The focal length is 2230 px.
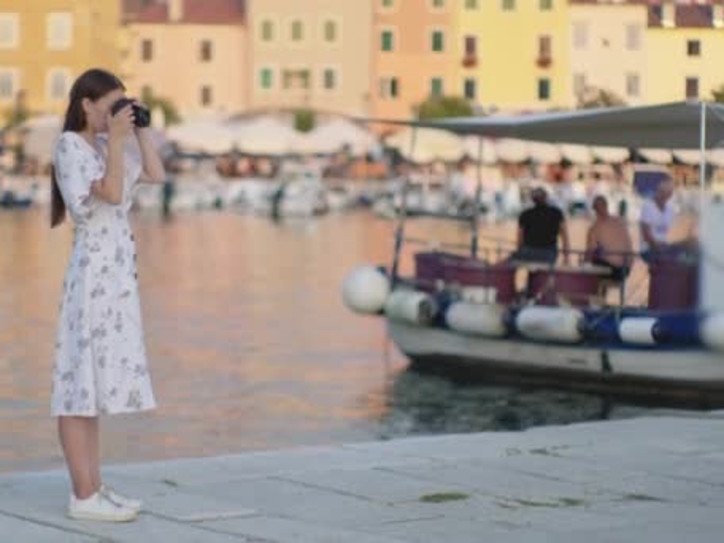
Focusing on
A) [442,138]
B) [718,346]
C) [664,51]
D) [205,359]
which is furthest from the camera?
[442,138]

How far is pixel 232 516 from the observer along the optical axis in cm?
703

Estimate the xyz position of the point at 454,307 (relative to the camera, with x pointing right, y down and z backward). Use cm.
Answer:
(77, 29, -1841)

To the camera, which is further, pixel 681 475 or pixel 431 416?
pixel 431 416

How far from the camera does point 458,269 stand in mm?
18645

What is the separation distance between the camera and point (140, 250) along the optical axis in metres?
50.1

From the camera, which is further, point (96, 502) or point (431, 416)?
point (431, 416)

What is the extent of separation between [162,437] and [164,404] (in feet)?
9.27

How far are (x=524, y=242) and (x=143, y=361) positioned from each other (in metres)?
12.7

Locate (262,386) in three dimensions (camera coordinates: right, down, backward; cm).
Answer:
(-87, 101, -1960)

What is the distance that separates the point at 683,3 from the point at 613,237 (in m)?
3.22

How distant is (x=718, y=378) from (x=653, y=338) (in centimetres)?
56

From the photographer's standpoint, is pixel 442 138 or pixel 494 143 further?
pixel 442 138

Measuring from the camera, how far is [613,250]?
18.1m

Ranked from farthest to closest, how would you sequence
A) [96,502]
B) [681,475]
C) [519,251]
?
1. [519,251]
2. [681,475]
3. [96,502]

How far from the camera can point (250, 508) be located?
7.22 meters

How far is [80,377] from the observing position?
22.5 feet

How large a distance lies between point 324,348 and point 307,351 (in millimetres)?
448

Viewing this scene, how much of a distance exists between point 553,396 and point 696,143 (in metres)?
2.68

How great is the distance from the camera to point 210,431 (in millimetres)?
15693

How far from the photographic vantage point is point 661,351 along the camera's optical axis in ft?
54.3

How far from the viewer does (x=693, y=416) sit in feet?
35.6

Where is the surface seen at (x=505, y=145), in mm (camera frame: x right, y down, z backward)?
(2085, -1832, -32423)
